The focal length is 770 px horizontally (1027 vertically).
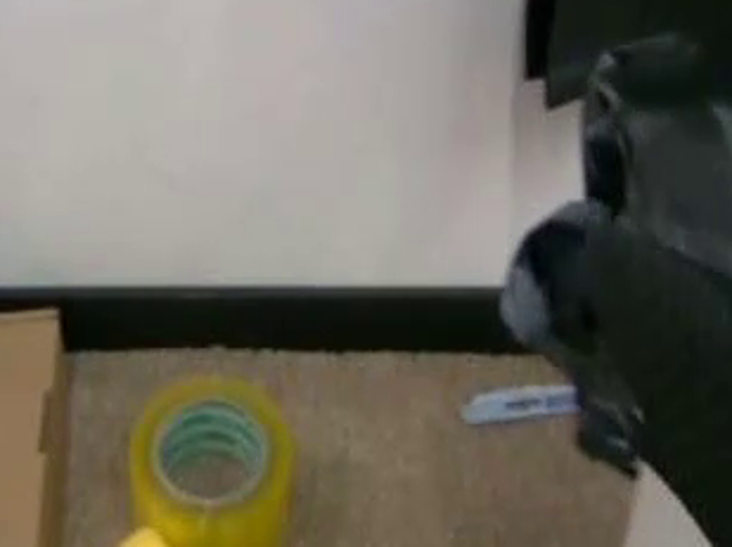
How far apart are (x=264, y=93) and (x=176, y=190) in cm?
9.8

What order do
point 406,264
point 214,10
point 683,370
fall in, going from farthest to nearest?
point 406,264 → point 214,10 → point 683,370

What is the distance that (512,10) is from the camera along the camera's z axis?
1.961 ft

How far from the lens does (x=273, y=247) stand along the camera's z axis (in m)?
0.659

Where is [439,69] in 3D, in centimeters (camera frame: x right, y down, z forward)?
(5.5, -11.8, 61.0)

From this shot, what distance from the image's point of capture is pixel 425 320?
70.4cm

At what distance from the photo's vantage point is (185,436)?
585mm

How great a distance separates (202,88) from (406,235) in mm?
201

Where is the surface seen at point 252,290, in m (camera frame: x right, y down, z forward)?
(-0.101, 0.011, 0.674)

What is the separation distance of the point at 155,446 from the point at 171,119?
0.193 metres

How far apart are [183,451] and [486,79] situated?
32.1 centimetres

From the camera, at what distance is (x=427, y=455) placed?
0.645m

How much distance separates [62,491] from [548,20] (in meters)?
0.439

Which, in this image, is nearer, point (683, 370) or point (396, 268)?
point (683, 370)

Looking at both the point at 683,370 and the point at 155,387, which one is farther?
the point at 155,387

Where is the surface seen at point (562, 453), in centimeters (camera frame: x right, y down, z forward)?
(15.7, 11.0, 67.2)

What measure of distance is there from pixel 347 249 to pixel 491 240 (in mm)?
123

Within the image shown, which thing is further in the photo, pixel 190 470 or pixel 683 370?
pixel 190 470

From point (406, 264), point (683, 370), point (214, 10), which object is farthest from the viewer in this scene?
point (406, 264)

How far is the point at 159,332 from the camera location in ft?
2.199

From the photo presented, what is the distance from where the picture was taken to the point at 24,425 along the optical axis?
53.2 centimetres

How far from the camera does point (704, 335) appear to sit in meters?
0.106

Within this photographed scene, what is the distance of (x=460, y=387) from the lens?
0.700 meters
